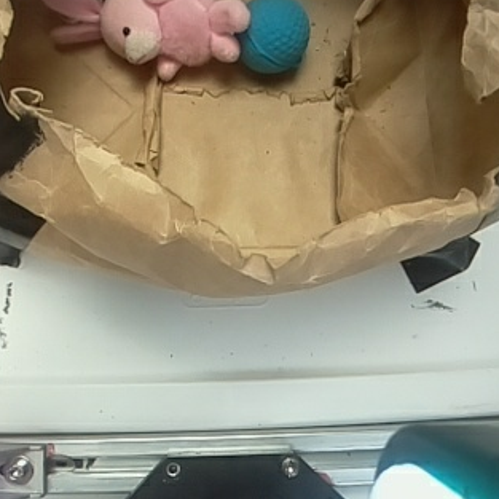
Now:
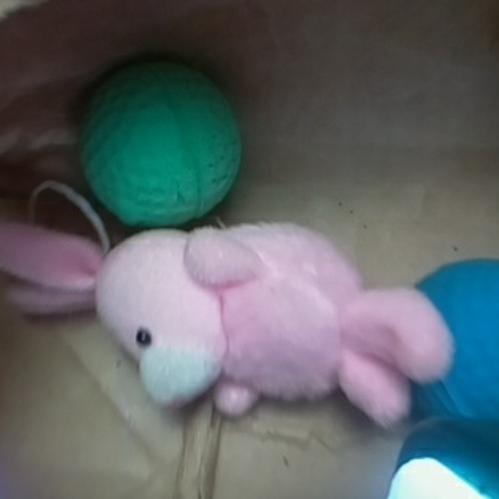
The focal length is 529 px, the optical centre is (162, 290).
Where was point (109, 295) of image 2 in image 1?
[108, 15]
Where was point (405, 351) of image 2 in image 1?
[232, 18]
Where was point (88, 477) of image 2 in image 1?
[100, 118]
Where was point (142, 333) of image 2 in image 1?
[125, 29]
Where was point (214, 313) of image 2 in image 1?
[155, 17]
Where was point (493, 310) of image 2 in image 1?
[269, 8]
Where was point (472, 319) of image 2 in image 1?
[261, 12]
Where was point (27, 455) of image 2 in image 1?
[69, 113]
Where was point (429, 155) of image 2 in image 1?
out of view
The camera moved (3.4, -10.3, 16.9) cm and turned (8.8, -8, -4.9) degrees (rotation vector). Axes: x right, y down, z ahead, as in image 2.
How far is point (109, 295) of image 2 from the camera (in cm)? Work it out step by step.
In image 1: (108, 15)
Lens distortion: too large to triangulate
Depth: about 12.6 cm
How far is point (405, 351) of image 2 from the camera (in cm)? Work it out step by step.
In image 1: (232, 18)
Lens distortion: too large to triangulate
Depth: about 10.2 cm
